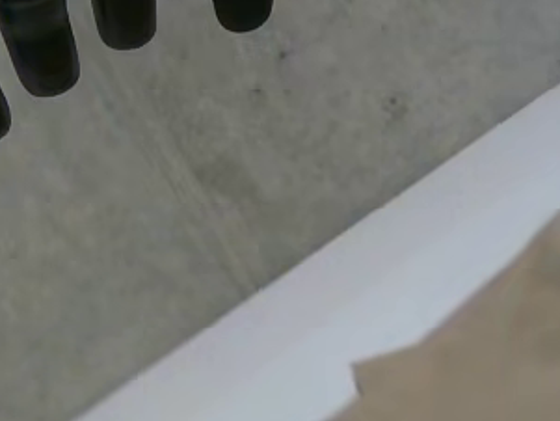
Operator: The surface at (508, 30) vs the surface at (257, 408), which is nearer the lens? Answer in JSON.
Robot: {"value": "surface at (257, 408)"}
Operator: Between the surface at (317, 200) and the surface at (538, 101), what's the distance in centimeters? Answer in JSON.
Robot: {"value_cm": 25.4}
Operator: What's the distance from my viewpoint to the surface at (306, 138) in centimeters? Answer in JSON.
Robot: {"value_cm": 67.7}
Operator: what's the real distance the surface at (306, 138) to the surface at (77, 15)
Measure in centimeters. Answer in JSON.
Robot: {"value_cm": 21.9}
